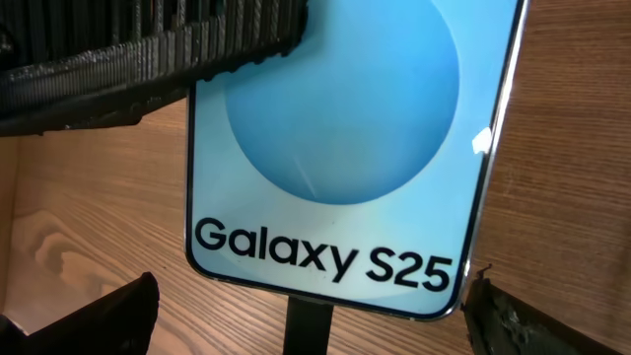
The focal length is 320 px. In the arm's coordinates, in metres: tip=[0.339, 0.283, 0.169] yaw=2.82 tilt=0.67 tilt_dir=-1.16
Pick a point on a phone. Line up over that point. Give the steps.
Phone: pixel (345, 132)
Where the gripper would land: (311, 294)
Gap right in the picture ≈ 0.018 m
Gap up in the picture ≈ 0.043 m
Picture right, in the arm's axes = (cos(yaw), sin(yaw)) = (cos(2.82), sin(2.82)) = (-0.949, 0.316)
Picture up, in the arm's axes = (-sin(yaw), cos(yaw)) = (-0.316, -0.949)
Move = gap right * picture right + gap up * picture up = 0.018 * (-0.949, 0.316) + 0.043 * (-0.316, -0.949) = (-0.031, -0.035) m
New position = tip + move = (0.339, 0.283) + (-0.031, -0.035) = (0.308, 0.248) m
Length of the move = sqrt((-0.031)^2 + (-0.035)^2) = 0.047 m
Lined up before moving (within 0.02 m)? 0.047 >= 0.02, so no
